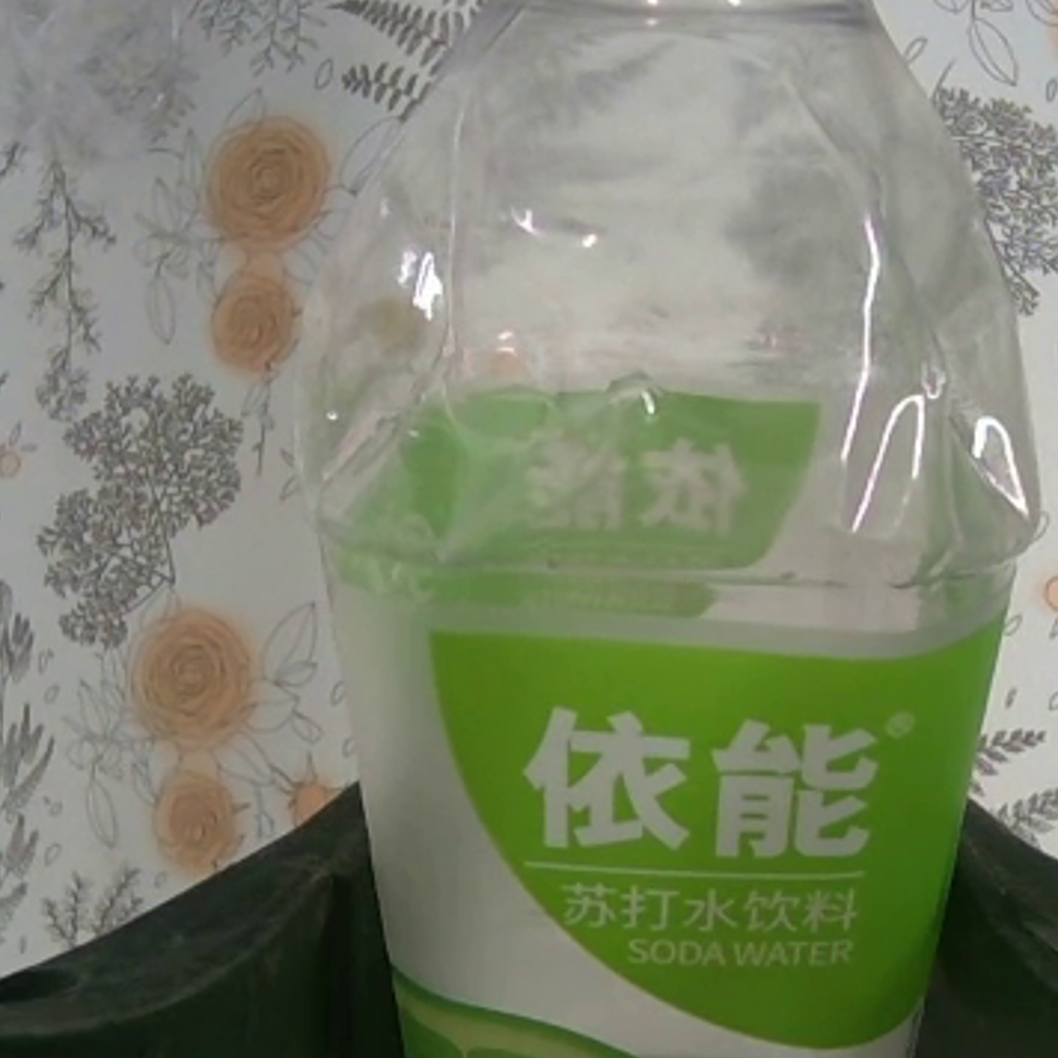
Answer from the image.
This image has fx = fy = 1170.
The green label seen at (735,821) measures 3.8cm across.
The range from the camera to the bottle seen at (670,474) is 8.5cm.
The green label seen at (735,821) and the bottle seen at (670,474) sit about 2.7cm from each other.
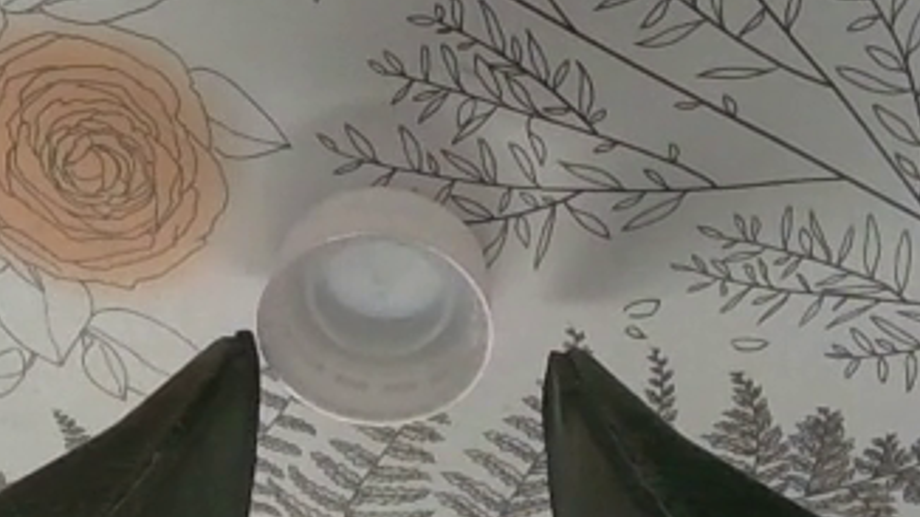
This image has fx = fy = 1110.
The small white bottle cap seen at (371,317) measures 3.1cm across.
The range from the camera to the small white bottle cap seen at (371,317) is 15.7cm.
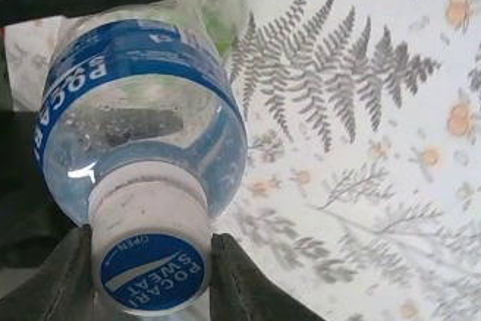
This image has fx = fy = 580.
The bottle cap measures 2.7cm across.
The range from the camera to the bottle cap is 13.0cm.
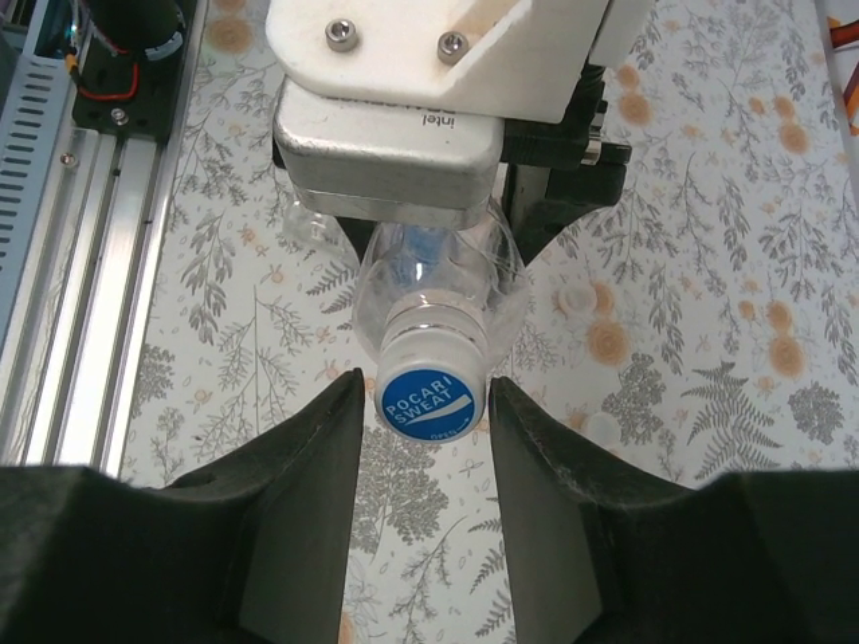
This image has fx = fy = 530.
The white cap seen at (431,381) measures 2.9cm across.
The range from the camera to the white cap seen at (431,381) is 13.6cm.
